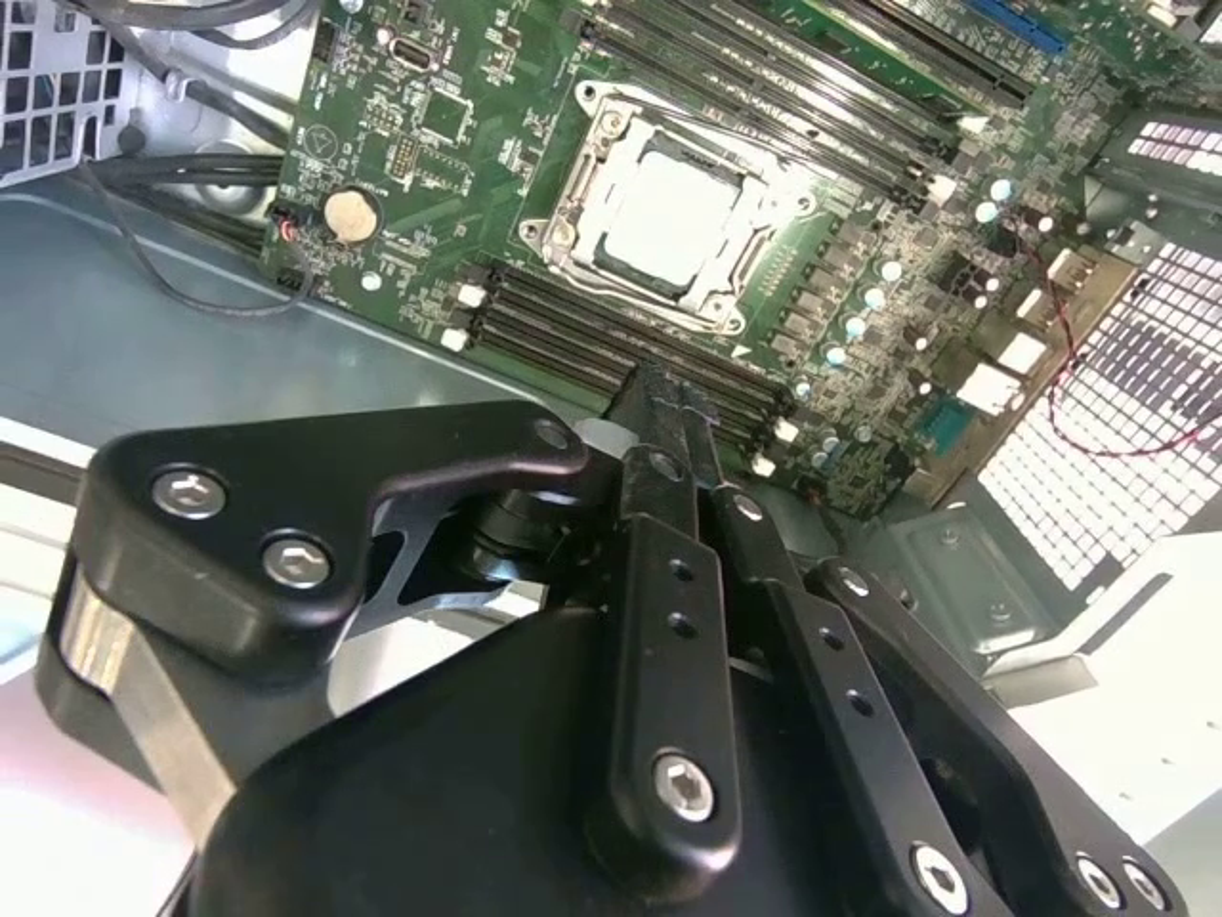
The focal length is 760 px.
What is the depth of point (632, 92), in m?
0.277
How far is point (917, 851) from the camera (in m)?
0.065
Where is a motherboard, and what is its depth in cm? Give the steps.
Position in the image: (808, 205)
Edge pixels: (264, 258), (1114, 258)
Size in the image = 1114 - 264 = 850 px
Real size ≈ 33.9 cm
Depth = focal length · real size / size in the image = 760 · 33.9 / 850 = 30.3 cm
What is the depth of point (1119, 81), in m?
0.280
